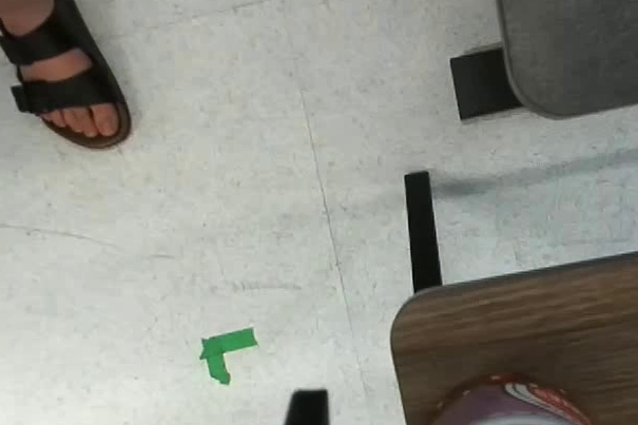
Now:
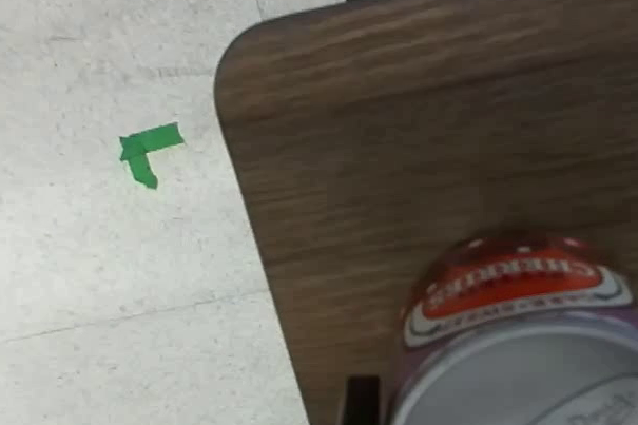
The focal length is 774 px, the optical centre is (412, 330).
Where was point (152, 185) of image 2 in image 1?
[225, 381]
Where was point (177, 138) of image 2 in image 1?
[252, 341]
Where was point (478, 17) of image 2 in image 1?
[561, 295]
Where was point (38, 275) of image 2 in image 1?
out of view
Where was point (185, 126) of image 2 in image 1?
[259, 330]
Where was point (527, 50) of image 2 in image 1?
[592, 315]
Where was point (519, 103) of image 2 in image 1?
[587, 347]
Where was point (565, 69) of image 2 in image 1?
[616, 327]
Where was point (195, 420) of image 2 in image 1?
out of view
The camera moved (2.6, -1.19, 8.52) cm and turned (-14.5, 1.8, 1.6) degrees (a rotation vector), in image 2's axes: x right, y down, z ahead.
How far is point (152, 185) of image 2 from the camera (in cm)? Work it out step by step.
Same point in image 1: (225, 381)
Lens distortion: small
Without the rotation = (225, 381) rotated by (14.5, -1.8, -1.6) degrees = (195, 189)
Parallax in x = 195 − 152 = 43 px
Pixels from centre = 195 − 412 = -217 px
Depth = (focal length × move right − pixels from centre × move ahead) / parallax = (774 × 2.6 − (-217) × 8.52) / 43 = (2012.4 − (-1848.84)) / 43 = 3861.24 / 43 = 89.8 cm
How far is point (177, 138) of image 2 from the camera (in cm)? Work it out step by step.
Same point in image 1: (252, 341)
Lens distortion: small
Without the rotation = (252, 341) rotated by (14.5, -1.8, -1.6) degrees = (219, 146)
Parallax in x = 219 − 177 = 42 px
Pixels from centre = 219 − 412 = -193 px
Depth = (focal length × move right − pixels from centre × move ahead) / parallax = (774 × 2.6 − (-193) × 8.52) / 42 = (2012.4 − (-1644.36)) / 42 = 3656.76 / 42 = 87.1 cm
